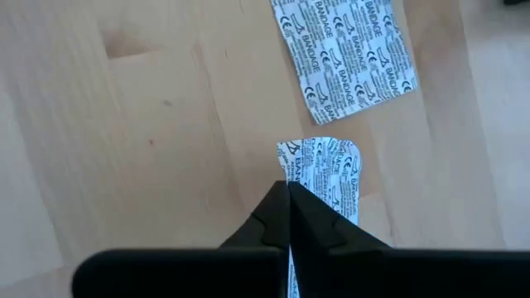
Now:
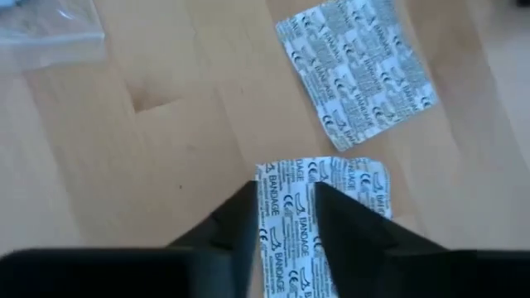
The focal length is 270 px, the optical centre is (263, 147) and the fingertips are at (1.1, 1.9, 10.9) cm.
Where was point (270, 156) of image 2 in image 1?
[249, 122]
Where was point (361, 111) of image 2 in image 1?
[343, 87]
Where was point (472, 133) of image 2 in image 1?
[445, 122]
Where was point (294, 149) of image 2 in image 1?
[274, 120]
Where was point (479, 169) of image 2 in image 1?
[447, 158]
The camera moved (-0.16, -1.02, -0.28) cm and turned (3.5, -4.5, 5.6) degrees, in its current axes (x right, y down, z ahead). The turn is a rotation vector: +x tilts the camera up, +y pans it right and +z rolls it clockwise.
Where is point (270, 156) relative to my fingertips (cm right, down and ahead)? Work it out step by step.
Same point in image 1: (249, 122)
Lens distortion: small
Corrected for the turn = (249, 122) rotated by (-3.5, 4.5, -5.6) degrees = (269, 139)
Disparity in y = 139 - 156 = -17 px
Pixels from centre = 139 - 147 = -8 px
Depth = (focal length × move down - pixels from centre × move ahead) / disparity = (270 × (-1.02) - (-8) × (-0.28)) / (-17) = (-275.4 - 2.24) / (-17) = -277.64 / (-17) = 16.3 cm
Right of the camera = (x - centre x) × depth / focal length = (270 - 263) × 16.3 / 270 = 0.4 cm
Down from the camera = (y - centre y) × depth / focal length = (156 - 147) × 16.3 / 270 = 0.5 cm
From the fingertips = (right, down, depth) - fingertips = (0.4, 0.5, 16.3) - (1.1, 1.9, 10.9) = (-0.7, -1.4, 5.4) cm
If I closed now, would that point be between the fingertips? no
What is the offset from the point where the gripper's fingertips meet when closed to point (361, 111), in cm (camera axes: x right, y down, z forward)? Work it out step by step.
Same point in image 1: (343, 87)
Lens distortion: small
Corrected for the turn = (343, 87) rotated by (-3.5, 4.5, -5.6) degrees = (360, 94)
Disparity in y = 94 - 111 = -17 px
Pixels from centre = 94 - 147 = -53 px
Depth = (focal length × move down - pixels from centre × move ahead) / disparity = (270 × (-1.02) - (-53) × (-0.28)) / (-17) = (-275.4 - 14.84) / (-17) = -290.24 / (-17) = 17.1 cm
Right of the camera = (x - centre x) × depth / focal length = (361 - 263) × 17.1 / 270 = 6.2 cm
Down from the camera = (y - centre y) × depth / focal length = (111 - 147) × 17.1 / 270 = -2.3 cm
From the fingertips = (right, down, depth) - fingertips = (6.2, -2.3, 17.1) - (1.1, 1.9, 10.9) = (5.1, -4.2, 6.2) cm
If I closed now, would that point be between the fingertips? no
